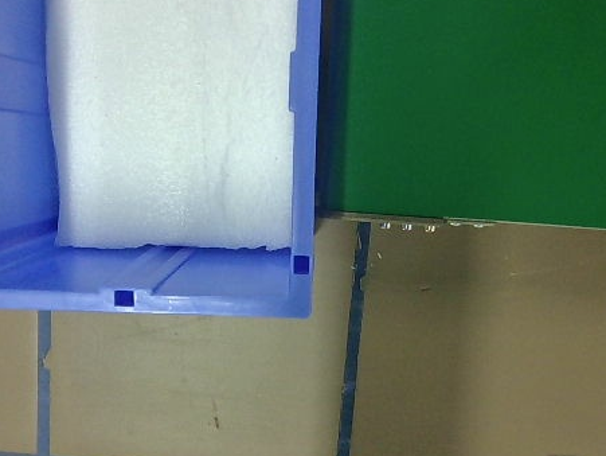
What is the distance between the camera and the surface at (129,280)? 35 cm
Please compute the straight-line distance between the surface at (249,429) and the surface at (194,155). 22 cm
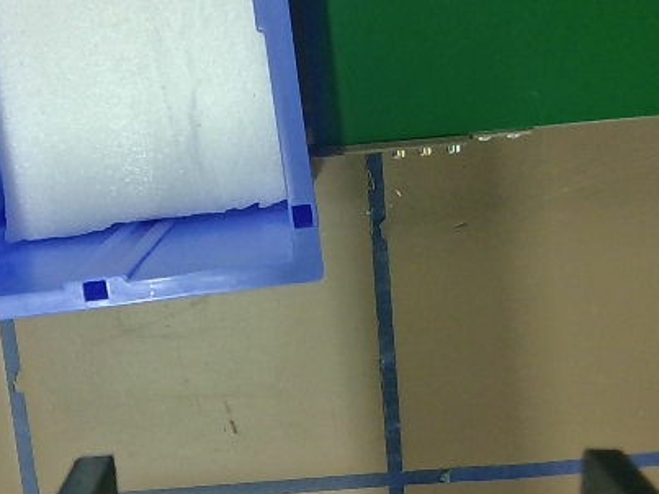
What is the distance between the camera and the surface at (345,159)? 45 cm
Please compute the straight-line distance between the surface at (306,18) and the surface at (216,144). 8 cm
